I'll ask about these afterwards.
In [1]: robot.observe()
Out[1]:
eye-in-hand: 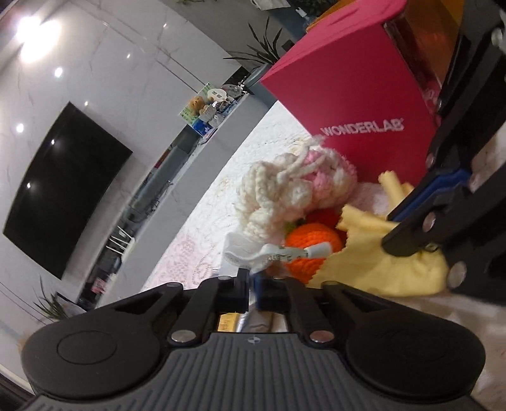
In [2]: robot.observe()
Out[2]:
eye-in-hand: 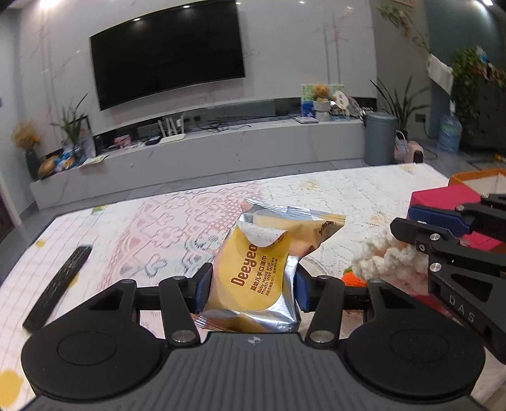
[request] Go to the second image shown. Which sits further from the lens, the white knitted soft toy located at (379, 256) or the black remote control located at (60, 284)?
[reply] The black remote control, I'd say.
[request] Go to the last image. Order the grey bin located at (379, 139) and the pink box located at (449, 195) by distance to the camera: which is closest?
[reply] The pink box is in front.
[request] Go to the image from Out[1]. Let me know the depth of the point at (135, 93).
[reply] 1.44 m or so.
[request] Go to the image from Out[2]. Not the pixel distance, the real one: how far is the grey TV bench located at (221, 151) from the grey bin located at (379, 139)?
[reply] ~1.13 m
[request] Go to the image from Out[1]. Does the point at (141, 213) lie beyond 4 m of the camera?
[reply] no
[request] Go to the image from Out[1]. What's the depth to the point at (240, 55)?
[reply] 1.69 m, roughly.
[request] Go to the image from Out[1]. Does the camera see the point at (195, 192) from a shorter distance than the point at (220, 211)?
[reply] no
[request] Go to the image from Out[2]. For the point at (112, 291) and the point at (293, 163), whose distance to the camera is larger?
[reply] I think the point at (293, 163).
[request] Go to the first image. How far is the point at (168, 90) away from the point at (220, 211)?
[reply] I get 1.61 m.
